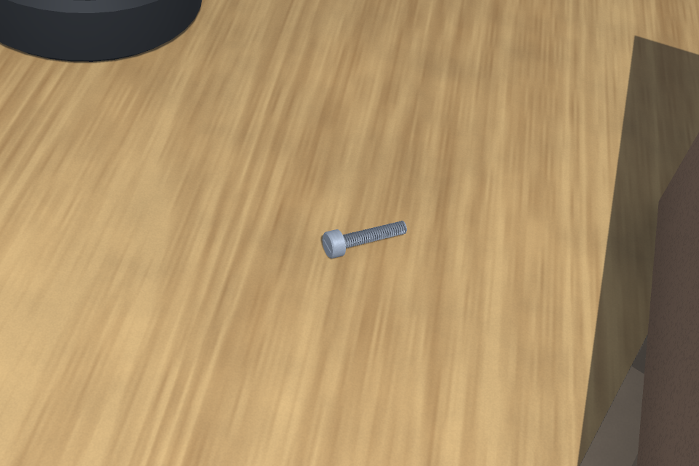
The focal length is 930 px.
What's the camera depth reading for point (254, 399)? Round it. Roughly 34 cm.
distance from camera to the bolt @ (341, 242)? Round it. Roughly 39 cm.
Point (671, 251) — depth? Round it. Roughly 39 cm.
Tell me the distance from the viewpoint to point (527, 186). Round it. Roughly 44 cm.
